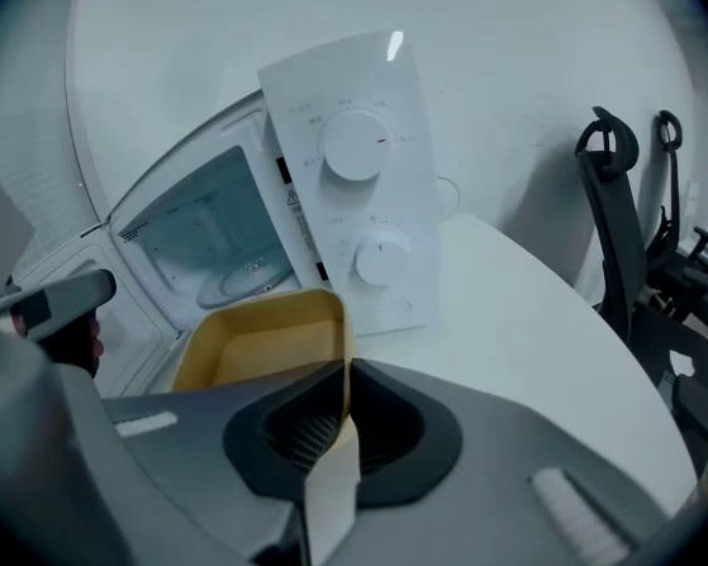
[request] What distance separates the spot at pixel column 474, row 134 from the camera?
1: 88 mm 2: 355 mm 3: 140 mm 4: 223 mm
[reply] 2
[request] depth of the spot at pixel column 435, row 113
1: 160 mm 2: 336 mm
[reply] 2
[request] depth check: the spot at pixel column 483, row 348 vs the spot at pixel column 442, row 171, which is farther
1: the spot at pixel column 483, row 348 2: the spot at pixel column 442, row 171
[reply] 2
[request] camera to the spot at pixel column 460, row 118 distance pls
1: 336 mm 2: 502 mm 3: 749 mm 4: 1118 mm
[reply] 1
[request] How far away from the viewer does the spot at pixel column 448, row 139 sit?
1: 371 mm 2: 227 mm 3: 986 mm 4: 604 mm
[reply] 1
